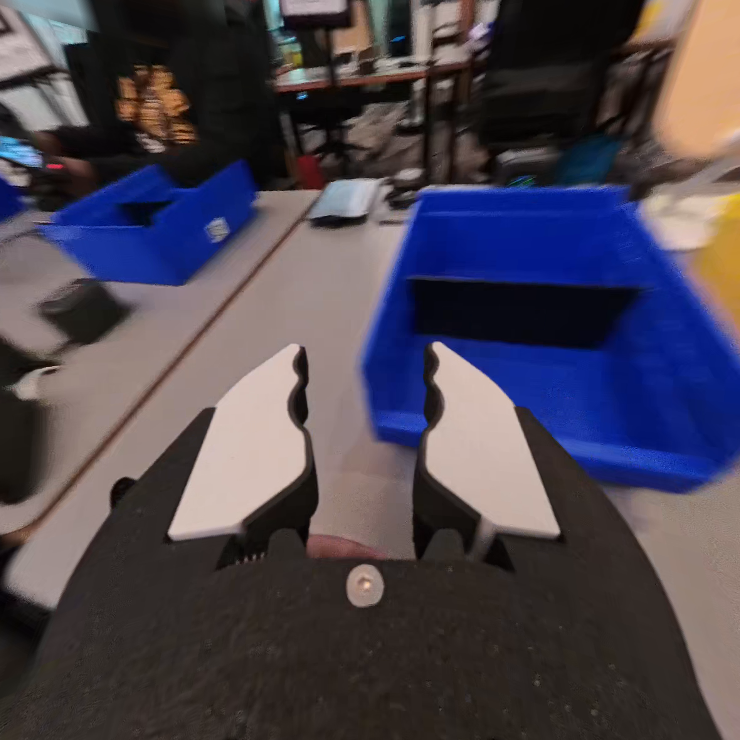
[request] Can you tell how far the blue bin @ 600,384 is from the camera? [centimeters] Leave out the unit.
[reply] 28.4
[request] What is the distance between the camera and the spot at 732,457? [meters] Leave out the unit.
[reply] 0.167
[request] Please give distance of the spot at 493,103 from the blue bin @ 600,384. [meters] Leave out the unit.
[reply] 1.723
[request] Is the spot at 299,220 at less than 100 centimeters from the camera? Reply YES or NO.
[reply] YES.
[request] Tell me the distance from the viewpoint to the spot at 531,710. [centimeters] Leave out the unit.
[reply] 3.8
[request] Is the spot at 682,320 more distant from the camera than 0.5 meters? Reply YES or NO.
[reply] NO.
